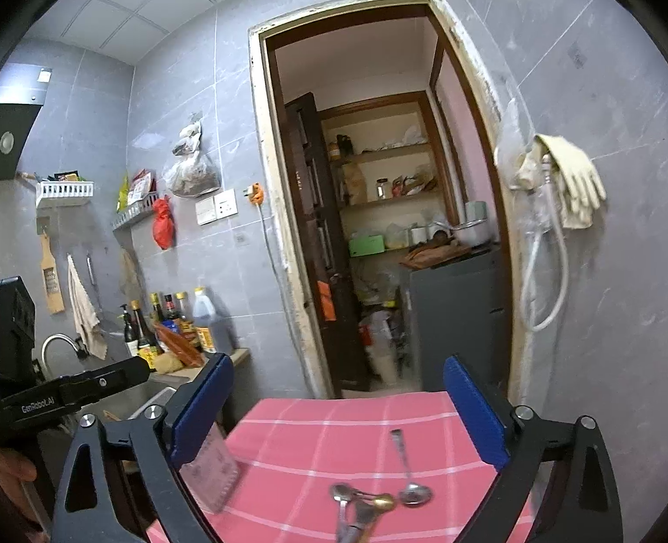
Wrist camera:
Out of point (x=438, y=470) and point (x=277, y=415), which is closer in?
point (x=438, y=470)
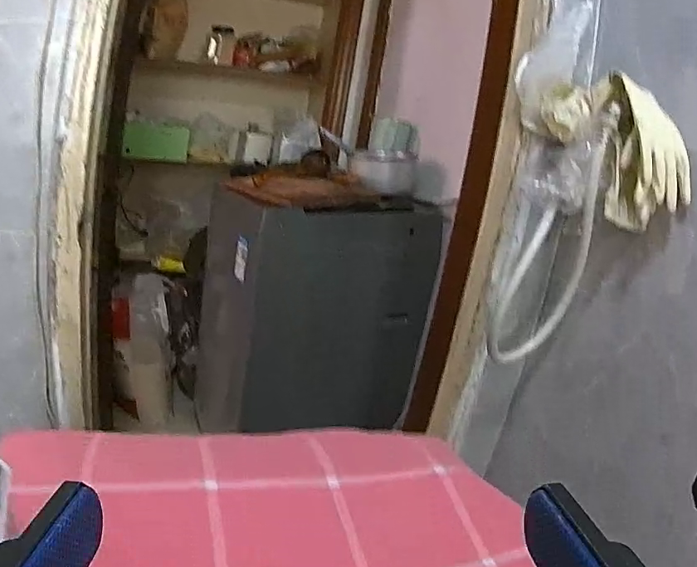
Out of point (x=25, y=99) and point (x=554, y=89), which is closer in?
point (x=25, y=99)
